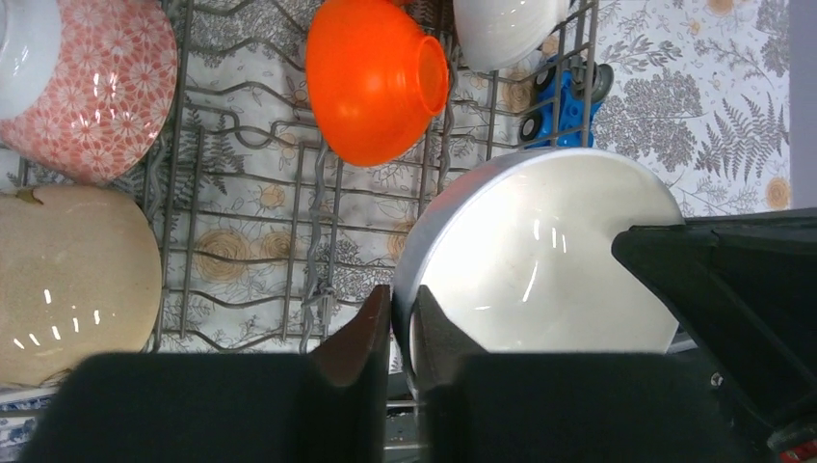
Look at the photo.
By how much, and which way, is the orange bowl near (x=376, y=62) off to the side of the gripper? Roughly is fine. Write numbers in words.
Left: two centimetres
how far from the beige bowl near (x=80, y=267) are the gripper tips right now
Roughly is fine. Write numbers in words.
Seventeen centimetres
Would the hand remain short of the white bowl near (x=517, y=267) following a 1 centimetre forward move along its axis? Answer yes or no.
Yes
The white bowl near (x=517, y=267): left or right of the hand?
Right
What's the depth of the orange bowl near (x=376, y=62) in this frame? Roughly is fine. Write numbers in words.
Twenty-four centimetres
